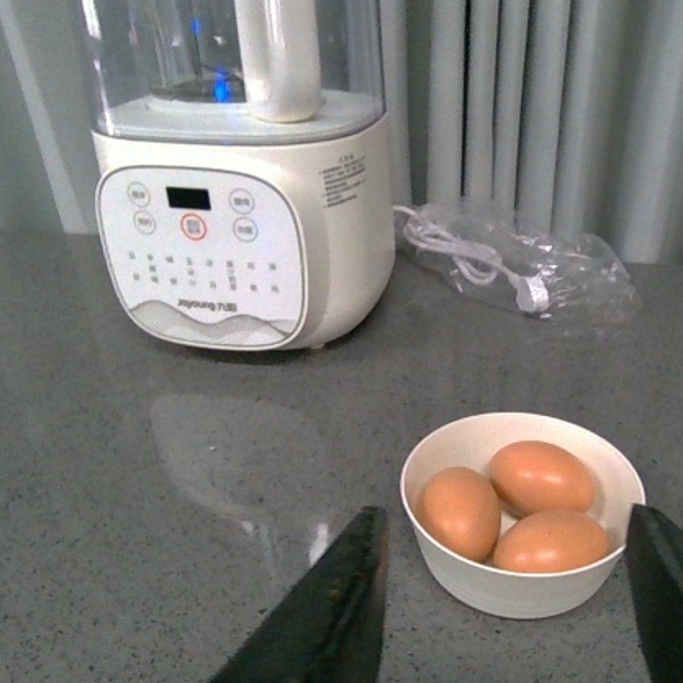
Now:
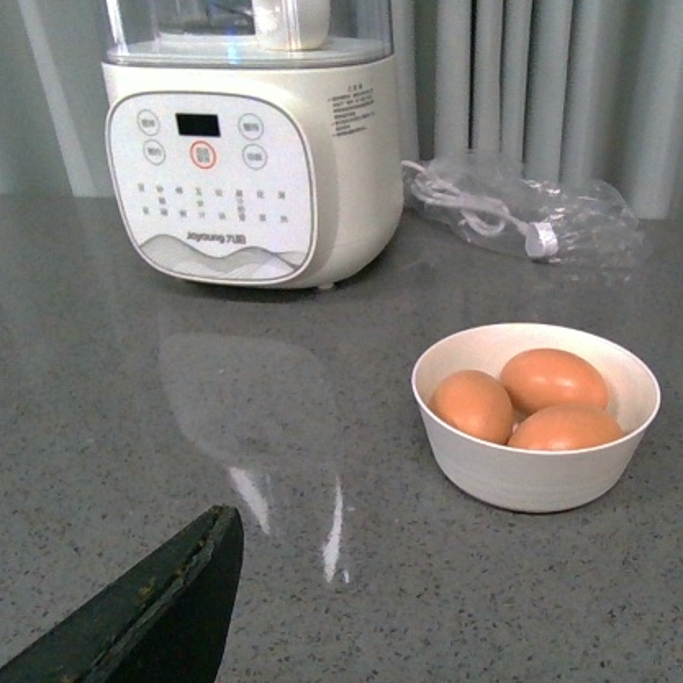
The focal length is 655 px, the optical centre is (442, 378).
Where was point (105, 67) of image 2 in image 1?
[95, 136]
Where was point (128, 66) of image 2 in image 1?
[118, 138]
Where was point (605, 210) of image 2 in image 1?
[595, 266]
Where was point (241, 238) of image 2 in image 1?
[232, 306]
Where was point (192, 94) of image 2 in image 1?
[183, 169]
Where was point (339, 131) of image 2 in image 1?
[330, 202]
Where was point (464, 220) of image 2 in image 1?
[456, 268]
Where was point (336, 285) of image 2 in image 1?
[327, 345]
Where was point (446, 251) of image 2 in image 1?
[437, 302]
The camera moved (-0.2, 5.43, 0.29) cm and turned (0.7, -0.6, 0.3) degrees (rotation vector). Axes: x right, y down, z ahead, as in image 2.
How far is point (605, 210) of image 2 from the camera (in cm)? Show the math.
In image 1: (595, 266)
Lens distortion: small
With the camera's turn undone = (595, 266) rotated by (-0.7, 0.6, -0.3) degrees = (601, 273)
Parallax in y = 273 − 210 = 63 px
Pixels from centre = 273 − 378 = -105 px
Depth = (focal length × move down − pixels from centre × move ahead) ÷ parallax = (655 × 5.43 − (-105) × 0.29) ÷ 63 = (3556.65 − (-30.45)) ÷ 63 = 3587.1 ÷ 63 = 56.9 cm
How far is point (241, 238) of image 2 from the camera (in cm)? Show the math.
In image 1: (232, 306)
Lens distortion: small
With the camera's turn undone = (232, 306) rotated by (-0.7, 0.6, -0.3) degrees = (239, 315)
Parallax in y = 315 − 238 = 77 px
Pixels from centre = 315 − 378 = -63 px
Depth = (focal length × move down − pixels from centre × move ahead) ÷ parallax = (655 × 5.43 − (-63) × 0.29) ÷ 77 = (3556.65 − (-18.27)) ÷ 77 = 3574.92 ÷ 77 = 46.4 cm
